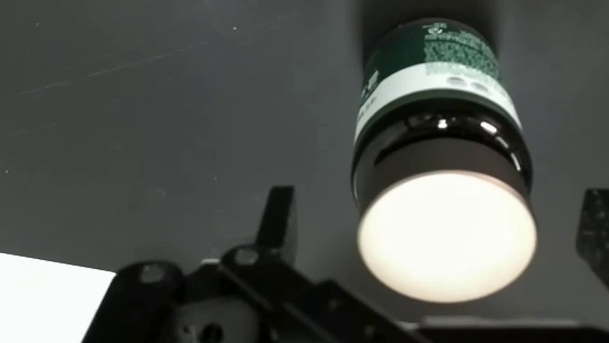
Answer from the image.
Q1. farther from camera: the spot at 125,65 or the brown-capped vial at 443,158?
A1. The spot at 125,65.

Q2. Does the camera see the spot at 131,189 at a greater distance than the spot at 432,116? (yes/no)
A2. Yes.

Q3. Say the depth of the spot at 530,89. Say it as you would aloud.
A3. Ten inches.

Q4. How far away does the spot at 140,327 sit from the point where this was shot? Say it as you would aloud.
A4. Four inches.

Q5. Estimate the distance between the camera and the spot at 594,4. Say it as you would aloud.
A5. Nine inches.

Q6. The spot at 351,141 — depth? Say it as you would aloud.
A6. Eleven inches.

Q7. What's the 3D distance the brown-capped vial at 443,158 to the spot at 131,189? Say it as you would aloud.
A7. Nine inches.

